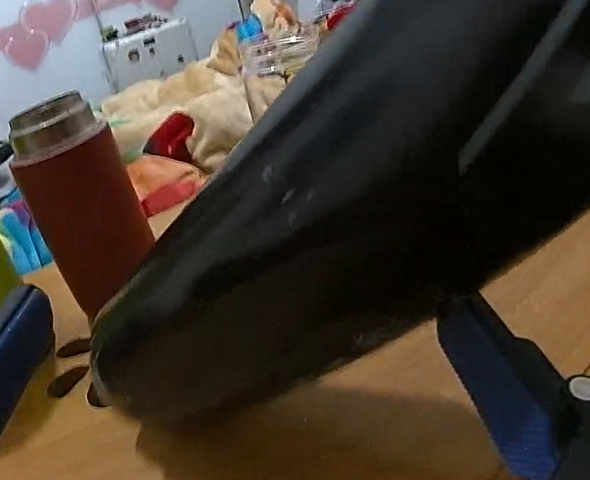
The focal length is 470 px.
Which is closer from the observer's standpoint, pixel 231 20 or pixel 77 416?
pixel 77 416

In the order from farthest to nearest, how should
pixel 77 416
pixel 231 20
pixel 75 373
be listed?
pixel 231 20 → pixel 75 373 → pixel 77 416

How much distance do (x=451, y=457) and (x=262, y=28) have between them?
1021 millimetres

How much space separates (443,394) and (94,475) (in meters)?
0.14

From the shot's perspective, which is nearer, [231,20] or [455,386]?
[455,386]

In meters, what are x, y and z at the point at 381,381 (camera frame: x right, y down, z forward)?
(0.036, 0.059, 0.183)

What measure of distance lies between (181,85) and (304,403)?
39.63 inches

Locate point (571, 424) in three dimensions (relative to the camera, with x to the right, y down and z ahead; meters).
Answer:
(0.050, 0.036, 0.069)

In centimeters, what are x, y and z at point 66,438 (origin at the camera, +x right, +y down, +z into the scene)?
(-10.0, 9.7, 18.3)

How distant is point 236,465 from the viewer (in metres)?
0.16

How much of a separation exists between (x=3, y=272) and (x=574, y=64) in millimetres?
260

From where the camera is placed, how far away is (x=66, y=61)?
1.88 m

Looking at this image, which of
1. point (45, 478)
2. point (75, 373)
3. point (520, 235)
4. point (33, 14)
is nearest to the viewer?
point (520, 235)

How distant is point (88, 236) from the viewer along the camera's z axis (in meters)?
0.23

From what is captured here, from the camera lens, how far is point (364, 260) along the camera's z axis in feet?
0.28

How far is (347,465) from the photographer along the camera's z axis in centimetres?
15.2

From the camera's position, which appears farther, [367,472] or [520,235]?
[367,472]

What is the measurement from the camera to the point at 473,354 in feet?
0.32

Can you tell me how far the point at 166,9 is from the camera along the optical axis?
2017 millimetres

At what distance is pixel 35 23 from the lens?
1729 mm

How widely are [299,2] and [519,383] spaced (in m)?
2.16

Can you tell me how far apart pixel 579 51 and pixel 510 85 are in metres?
0.01

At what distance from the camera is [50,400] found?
0.21 metres
